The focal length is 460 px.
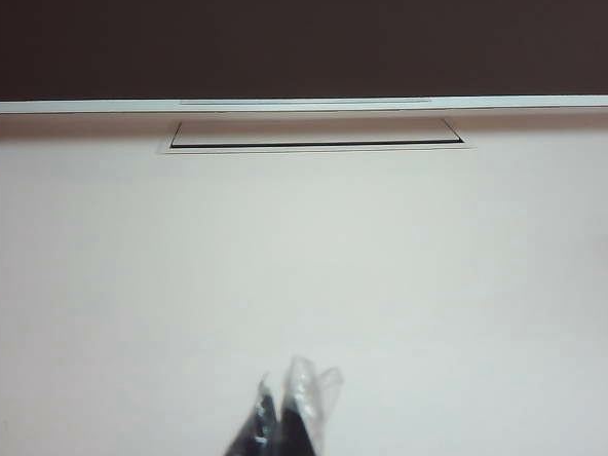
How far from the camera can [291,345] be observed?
1.007ft

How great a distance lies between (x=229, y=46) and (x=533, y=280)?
490 mm

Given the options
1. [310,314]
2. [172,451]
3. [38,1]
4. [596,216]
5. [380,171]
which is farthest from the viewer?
[38,1]

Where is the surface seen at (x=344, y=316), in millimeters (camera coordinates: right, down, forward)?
(29, 63, 329)

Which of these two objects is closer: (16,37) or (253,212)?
(253,212)

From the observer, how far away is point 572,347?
0.30 metres

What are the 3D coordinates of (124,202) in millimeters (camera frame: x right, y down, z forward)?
(-177, -25, 470)

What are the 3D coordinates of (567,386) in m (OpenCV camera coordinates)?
(0.158, 0.095, 0.276)

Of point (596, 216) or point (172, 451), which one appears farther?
point (596, 216)

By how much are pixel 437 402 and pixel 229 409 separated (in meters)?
0.12

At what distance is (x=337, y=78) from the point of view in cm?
67.4

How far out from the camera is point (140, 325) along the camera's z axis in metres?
0.33

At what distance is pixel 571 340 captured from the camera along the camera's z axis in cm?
30.8

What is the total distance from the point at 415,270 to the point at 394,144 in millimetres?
268

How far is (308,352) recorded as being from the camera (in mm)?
301

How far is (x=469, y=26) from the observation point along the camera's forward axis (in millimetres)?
637

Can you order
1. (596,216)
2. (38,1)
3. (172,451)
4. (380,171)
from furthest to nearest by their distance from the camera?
(38,1) > (380,171) > (596,216) > (172,451)

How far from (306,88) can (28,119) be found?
0.39 meters

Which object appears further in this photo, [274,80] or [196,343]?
[274,80]

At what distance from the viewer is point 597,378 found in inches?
11.04

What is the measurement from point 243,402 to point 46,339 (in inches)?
5.65

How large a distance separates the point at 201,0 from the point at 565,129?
518mm

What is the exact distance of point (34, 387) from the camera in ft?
0.92
